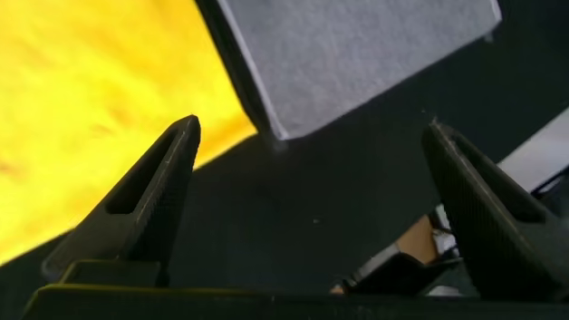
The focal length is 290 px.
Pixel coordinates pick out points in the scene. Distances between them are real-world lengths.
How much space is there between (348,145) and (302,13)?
0.455 ft

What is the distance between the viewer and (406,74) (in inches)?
12.83

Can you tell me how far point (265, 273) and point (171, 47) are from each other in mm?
224

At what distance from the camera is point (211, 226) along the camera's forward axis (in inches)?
10.53

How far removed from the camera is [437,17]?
1.105ft

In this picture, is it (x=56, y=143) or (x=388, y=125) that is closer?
(x=56, y=143)

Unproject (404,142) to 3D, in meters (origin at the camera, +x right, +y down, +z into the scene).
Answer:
(0.139, -0.020, 0.340)

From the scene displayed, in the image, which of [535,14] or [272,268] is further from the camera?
[535,14]

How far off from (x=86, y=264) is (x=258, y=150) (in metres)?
0.219

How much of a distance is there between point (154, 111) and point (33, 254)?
142mm

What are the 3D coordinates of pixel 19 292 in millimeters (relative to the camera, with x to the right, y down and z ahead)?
(-202, 101, 217)

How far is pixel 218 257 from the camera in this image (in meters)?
0.272

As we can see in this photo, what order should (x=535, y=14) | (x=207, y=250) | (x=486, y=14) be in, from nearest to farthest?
(x=207, y=250) → (x=486, y=14) → (x=535, y=14)

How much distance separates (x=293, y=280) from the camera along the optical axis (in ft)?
0.991

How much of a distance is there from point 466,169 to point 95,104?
243 millimetres

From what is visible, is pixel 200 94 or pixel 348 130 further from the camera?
pixel 348 130

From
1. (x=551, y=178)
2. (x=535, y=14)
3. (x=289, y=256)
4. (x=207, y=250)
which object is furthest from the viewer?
(x=551, y=178)

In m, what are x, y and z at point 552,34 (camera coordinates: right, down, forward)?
(0.387, -0.181, 0.427)

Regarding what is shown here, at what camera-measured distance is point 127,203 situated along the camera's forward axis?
8.2 cm

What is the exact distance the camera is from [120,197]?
0.269 ft

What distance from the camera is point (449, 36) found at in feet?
1.137

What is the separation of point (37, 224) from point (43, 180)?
3.3 centimetres

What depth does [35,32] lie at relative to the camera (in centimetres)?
20.2
